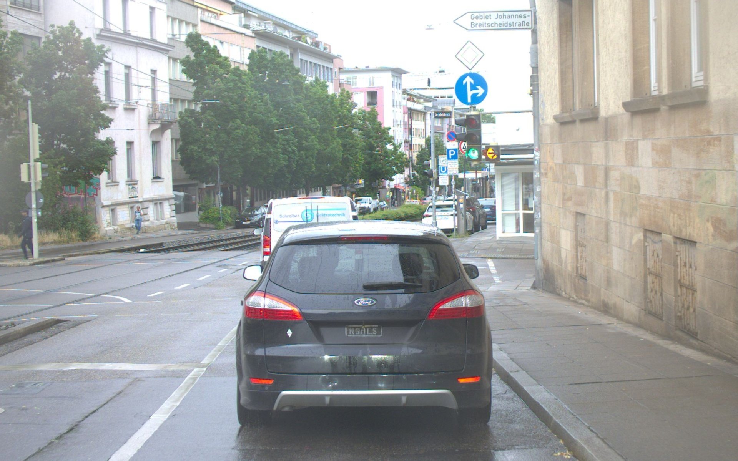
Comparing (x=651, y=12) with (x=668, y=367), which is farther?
(x=651, y=12)

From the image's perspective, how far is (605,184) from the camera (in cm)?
1775

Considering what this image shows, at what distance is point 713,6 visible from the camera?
43.3 ft

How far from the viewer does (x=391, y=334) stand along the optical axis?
27.5 ft

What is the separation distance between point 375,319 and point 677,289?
6.33 metres

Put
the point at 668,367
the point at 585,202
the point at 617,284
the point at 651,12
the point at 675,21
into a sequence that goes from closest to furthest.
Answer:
the point at 668,367 → the point at 675,21 → the point at 651,12 → the point at 617,284 → the point at 585,202

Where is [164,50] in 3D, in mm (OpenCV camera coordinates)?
(-12104, -10411, 78906)

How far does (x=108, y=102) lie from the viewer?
205ft

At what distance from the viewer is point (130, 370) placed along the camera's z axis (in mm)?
13156

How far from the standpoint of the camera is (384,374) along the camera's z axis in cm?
837

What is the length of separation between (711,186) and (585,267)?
7189 millimetres

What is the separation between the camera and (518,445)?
870 cm

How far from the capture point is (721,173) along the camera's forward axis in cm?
1192

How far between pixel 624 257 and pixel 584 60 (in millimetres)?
4690

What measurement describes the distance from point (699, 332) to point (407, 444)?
17.4 ft

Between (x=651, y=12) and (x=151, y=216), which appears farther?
(x=151, y=216)

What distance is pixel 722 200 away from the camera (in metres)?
12.0

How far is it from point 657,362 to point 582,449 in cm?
399

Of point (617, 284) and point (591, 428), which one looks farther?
point (617, 284)

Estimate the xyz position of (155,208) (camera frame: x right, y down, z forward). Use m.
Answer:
(-12.27, -1.03, 76.72)

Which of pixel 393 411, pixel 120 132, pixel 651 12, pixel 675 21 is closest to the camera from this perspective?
pixel 393 411

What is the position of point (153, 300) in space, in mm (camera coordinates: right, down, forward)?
(-3984, 1385, 24663)

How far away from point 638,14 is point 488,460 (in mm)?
8368
